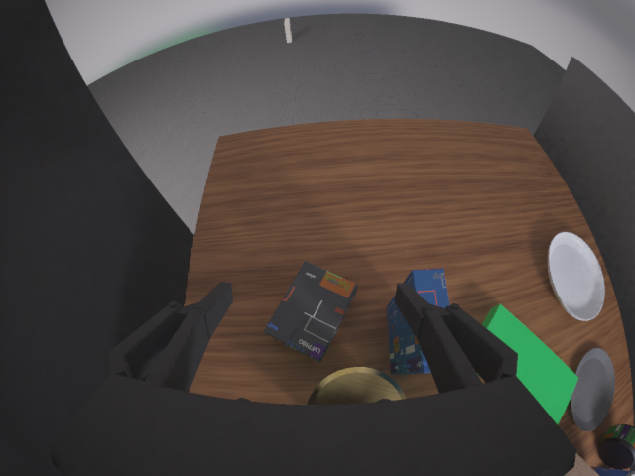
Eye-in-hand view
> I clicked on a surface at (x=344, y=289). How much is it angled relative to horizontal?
0°
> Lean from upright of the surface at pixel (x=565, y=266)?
90°
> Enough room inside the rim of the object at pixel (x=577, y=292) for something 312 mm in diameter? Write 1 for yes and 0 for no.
0
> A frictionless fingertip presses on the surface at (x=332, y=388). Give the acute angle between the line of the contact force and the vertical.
0°
